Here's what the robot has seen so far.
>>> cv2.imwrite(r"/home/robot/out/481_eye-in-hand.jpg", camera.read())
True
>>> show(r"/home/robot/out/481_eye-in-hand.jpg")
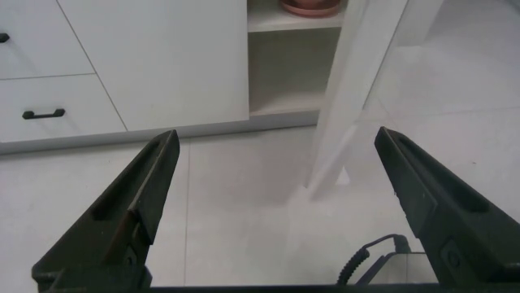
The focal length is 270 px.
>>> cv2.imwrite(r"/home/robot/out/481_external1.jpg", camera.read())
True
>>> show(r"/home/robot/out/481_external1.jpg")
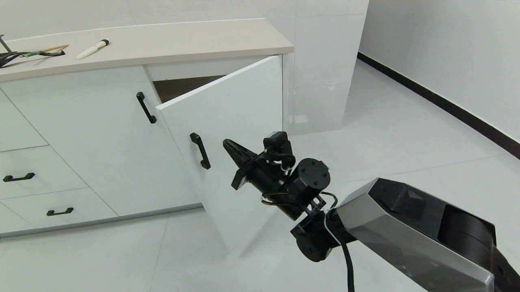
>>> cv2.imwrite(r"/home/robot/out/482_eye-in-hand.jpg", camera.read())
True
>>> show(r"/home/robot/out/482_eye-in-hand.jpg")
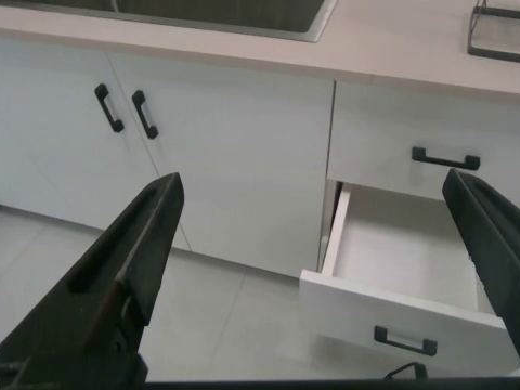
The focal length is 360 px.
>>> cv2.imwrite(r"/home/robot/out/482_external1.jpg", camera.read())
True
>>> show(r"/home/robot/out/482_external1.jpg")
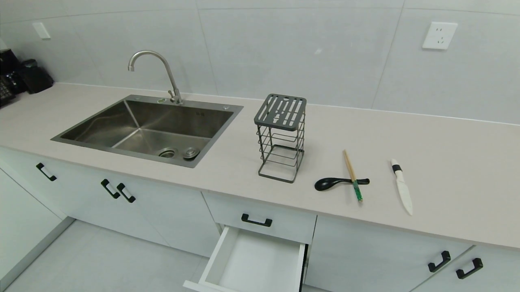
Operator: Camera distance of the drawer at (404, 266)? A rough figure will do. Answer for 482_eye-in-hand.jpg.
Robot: 76 cm
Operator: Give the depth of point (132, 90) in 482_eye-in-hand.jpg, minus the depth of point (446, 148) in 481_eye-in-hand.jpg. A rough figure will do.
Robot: -33 cm
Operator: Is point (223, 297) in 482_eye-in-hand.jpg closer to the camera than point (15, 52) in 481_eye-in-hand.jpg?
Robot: No
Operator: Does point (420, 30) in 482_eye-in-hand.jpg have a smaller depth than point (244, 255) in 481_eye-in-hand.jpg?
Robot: Yes
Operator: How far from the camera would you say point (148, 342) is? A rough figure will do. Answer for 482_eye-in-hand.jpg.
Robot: 105 cm
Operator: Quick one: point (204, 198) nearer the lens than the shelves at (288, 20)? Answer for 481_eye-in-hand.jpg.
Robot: No
